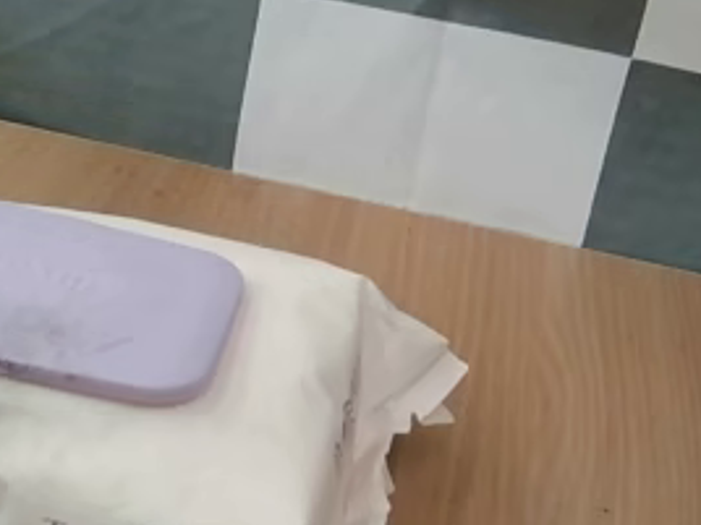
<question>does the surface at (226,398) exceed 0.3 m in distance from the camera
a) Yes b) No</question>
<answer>b</answer>
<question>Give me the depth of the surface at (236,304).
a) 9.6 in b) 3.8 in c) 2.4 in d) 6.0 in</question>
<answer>a</answer>
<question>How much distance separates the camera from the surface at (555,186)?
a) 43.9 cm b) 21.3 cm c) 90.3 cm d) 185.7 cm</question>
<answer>a</answer>
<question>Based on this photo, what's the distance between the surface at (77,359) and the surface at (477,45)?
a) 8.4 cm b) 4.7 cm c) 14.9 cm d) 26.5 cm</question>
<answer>d</answer>
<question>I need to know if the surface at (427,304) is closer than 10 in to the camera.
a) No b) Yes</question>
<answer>a</answer>
